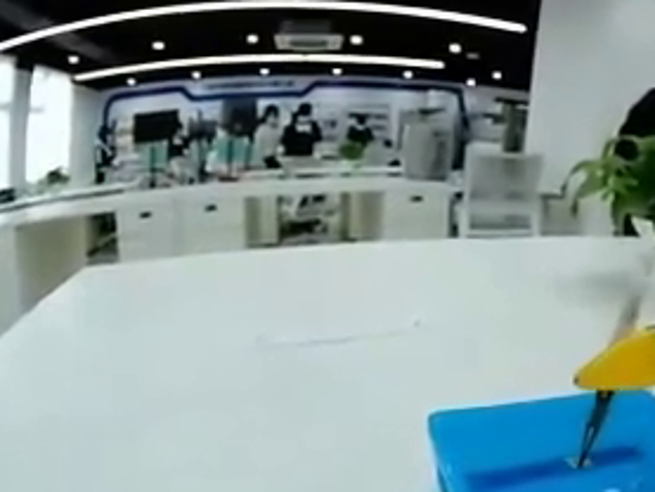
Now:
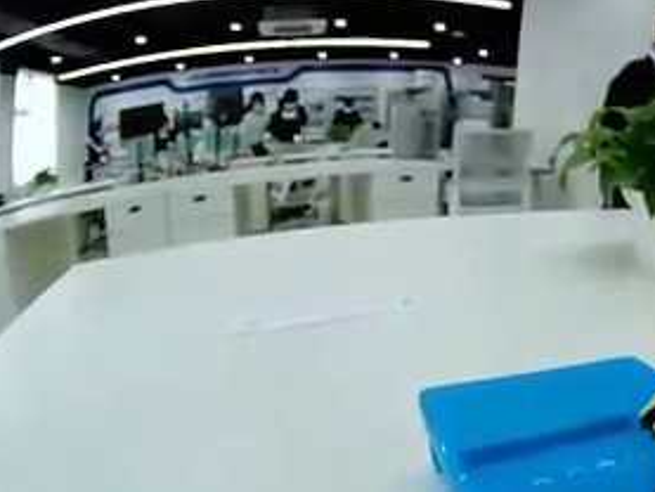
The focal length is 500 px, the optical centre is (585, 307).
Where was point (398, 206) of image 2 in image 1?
[408, 226]
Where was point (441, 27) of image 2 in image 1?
[455, 48]
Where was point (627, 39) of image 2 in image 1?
[641, 65]
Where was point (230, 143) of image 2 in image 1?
[243, 154]
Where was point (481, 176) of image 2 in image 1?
[491, 199]
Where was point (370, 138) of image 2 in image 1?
[381, 156]
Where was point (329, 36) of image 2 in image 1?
[345, 52]
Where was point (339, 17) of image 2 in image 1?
[355, 34]
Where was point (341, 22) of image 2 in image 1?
[357, 39]
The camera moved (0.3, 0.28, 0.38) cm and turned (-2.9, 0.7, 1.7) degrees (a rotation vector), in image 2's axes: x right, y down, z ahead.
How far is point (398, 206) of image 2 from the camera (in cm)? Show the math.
In image 1: (408, 226)
Lens distortion: too large to triangulate
Depth ≈ 258.4 cm
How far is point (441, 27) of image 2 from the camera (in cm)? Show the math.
In image 1: (455, 48)
Lens distortion: too large to triangulate
Depth ≈ 425.5 cm
